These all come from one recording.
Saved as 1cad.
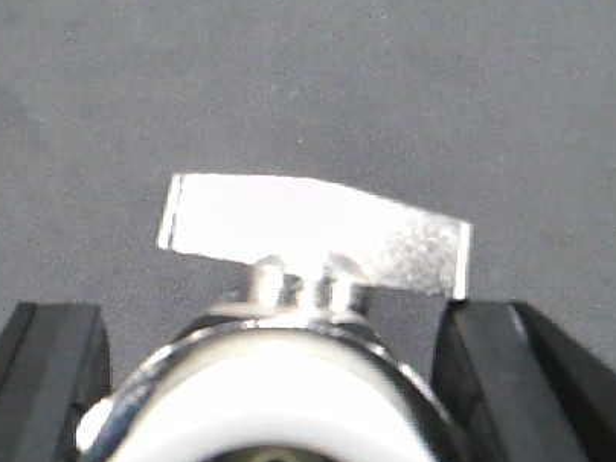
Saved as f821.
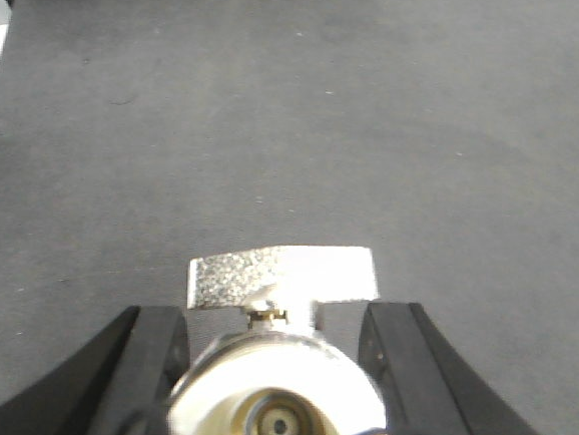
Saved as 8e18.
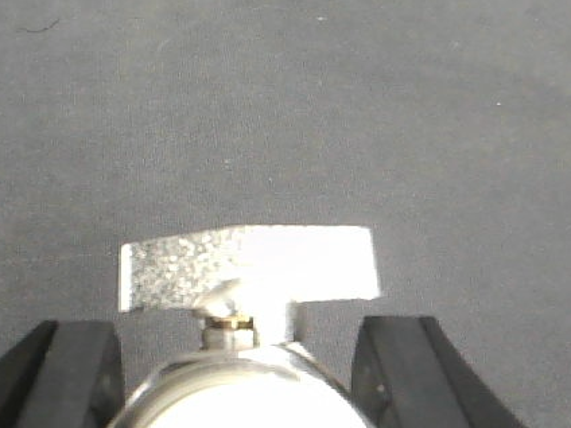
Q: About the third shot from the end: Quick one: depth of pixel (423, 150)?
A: Its depth is about 58.3 cm.
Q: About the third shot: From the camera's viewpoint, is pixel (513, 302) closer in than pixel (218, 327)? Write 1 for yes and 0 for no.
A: 0
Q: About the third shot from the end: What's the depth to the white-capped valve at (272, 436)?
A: 8.7 cm from the camera.
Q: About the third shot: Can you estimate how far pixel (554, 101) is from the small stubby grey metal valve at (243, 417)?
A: Looks like 54.6 cm.
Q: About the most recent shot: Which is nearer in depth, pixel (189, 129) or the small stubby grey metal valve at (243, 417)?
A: The small stubby grey metal valve at (243, 417), by the look of it.
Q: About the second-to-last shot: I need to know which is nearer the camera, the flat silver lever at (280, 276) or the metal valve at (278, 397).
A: The metal valve is in front.
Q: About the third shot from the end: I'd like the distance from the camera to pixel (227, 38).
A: The camera is 62.4 cm from pixel (227, 38).
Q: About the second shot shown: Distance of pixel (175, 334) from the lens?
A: That's 10.6 cm.
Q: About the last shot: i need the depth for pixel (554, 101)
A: It's 57.4 cm away.
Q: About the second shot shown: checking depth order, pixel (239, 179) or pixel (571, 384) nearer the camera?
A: I'd say pixel (571, 384).
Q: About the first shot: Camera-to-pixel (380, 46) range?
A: Roughly 63.5 cm from the viewpoint.
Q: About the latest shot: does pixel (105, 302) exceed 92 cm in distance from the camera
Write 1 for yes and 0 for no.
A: 0
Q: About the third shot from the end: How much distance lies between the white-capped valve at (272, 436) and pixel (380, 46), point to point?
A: My estimate is 58.1 cm.
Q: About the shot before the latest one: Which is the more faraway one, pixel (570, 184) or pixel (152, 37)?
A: Pixel (152, 37), I'd say.
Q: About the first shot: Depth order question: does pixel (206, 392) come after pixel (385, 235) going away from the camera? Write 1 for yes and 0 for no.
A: 0
